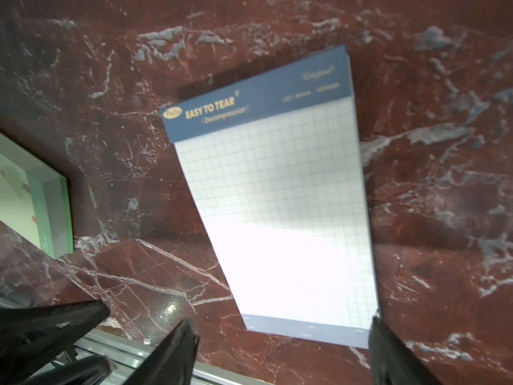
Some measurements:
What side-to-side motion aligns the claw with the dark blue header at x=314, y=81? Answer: Right 0.5 in
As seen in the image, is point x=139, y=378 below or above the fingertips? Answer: Below
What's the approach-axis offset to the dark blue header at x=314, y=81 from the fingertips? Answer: 1.4 in
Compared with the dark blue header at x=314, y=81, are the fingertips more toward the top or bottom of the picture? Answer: Bottom
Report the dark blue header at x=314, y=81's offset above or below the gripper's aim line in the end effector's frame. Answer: Up 3.3 in
